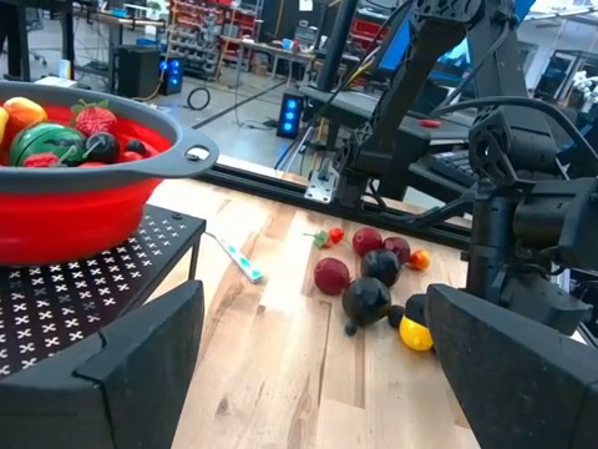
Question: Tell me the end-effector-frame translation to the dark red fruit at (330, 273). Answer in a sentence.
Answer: You'd move 5.5cm right, 18.2cm down and 38.3cm forward.

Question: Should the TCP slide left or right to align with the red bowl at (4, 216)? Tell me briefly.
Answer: Left for the red bowl.

